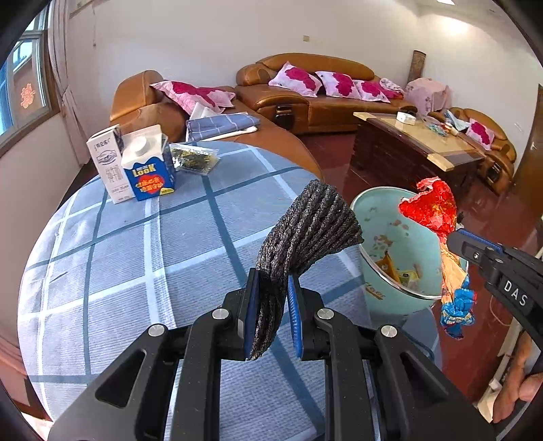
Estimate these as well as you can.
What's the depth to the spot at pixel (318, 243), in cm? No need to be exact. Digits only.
11
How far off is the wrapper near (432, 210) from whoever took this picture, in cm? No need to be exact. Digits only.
13
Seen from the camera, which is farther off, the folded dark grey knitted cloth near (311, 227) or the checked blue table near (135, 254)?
checked blue table
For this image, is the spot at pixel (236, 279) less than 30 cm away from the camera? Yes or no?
Yes.
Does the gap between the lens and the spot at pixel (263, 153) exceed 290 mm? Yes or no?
Yes.
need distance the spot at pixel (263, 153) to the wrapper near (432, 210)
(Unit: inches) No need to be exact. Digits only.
12
